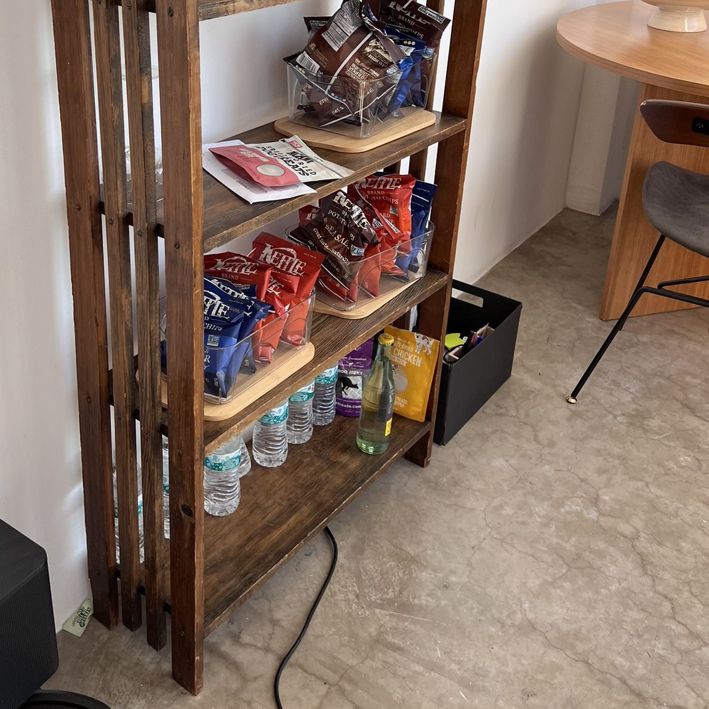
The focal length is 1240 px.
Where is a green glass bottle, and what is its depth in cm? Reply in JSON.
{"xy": [377, 400], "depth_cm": 242.0}
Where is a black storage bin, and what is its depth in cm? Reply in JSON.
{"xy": [476, 361], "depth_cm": 263.1}
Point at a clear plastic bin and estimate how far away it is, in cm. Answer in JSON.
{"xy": [248, 348], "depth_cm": 199.3}
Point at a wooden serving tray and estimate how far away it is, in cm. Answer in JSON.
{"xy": [358, 141], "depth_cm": 212.1}
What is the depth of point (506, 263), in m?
3.458
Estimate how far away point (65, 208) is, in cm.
191.5
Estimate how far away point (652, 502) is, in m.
2.465
